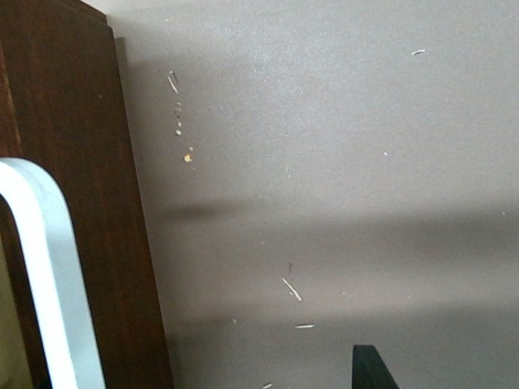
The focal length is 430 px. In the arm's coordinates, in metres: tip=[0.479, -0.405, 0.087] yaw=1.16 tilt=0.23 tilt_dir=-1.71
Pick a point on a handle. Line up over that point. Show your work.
Handle: pixel (40, 277)
Spot straight below the gripper: (272, 274)
Offset right in the picture: about -0.034 m
Offset up in the picture: about 0.048 m
Picture right, in the arm's axes = (cos(yaw), sin(yaw)) = (cos(1.16), sin(1.16)) = (0.399, 0.917)
Picture up, in the arm's axes = (-sin(yaw), cos(yaw)) = (-0.917, 0.399)
Move = offset right * picture right + offset up * picture up = -0.034 * (0.399, 0.917) + 0.048 * (-0.917, 0.399) = (-0.058, -0.012) m
Goal = tip + move = (0.479, -0.405) + (-0.058, -0.012) = (0.421, -0.417) m
Distance to move = sqrt((-0.058)^2 + (-0.012)^2) = 0.059 m
Lined up to begin with (within 0.02 m)? 0.059 >= 0.02, so no
